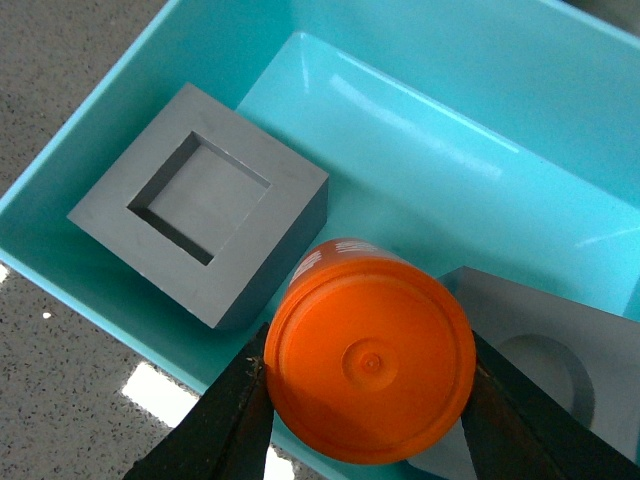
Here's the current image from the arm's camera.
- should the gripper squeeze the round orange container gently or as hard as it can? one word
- Gently
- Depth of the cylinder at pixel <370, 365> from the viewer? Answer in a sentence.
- The camera is 0.09 meters from the cylinder at pixel <370, 365>.
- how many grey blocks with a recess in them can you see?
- There are two grey blocks with recesses.
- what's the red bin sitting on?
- Bin is teal, on a speckled surface.
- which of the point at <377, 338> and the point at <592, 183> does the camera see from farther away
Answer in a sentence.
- It's the point at <592, 183>.
